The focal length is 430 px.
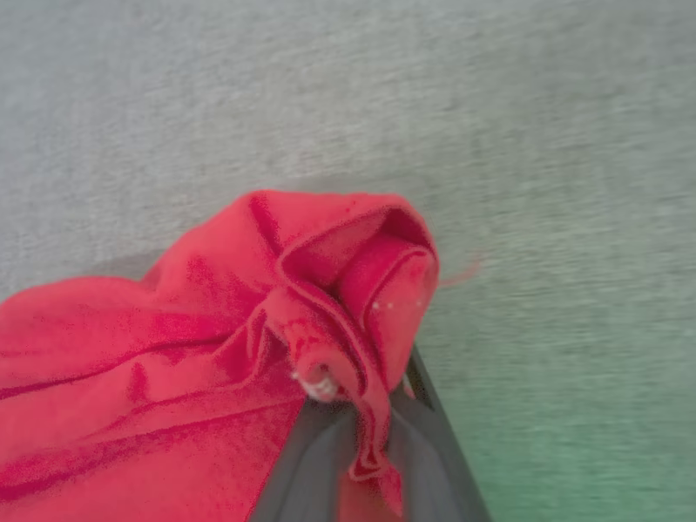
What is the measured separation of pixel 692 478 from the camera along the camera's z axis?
90 mm

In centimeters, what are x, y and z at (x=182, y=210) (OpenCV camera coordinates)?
(-5.2, -1.6, 13.7)

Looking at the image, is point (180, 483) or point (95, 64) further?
point (95, 64)

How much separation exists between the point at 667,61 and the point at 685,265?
5.3cm

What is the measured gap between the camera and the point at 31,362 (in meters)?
0.130

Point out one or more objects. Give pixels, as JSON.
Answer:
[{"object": "garment", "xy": [334, 303]}]

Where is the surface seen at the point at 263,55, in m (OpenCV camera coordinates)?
(-0.027, -0.066, 0.139)

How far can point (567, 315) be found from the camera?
0.337ft

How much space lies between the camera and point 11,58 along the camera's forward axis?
0.586 feet

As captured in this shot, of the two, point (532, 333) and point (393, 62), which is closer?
point (532, 333)

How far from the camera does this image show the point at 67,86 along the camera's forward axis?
16.3 cm

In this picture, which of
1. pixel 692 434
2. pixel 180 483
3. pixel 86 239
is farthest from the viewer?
pixel 86 239

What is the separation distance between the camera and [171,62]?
0.150 meters

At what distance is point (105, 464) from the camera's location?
0.398 feet

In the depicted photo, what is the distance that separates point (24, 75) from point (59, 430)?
5.60 inches

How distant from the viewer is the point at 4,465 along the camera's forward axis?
0.420ft

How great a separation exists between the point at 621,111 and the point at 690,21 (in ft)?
0.100

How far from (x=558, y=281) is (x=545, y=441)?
39 millimetres
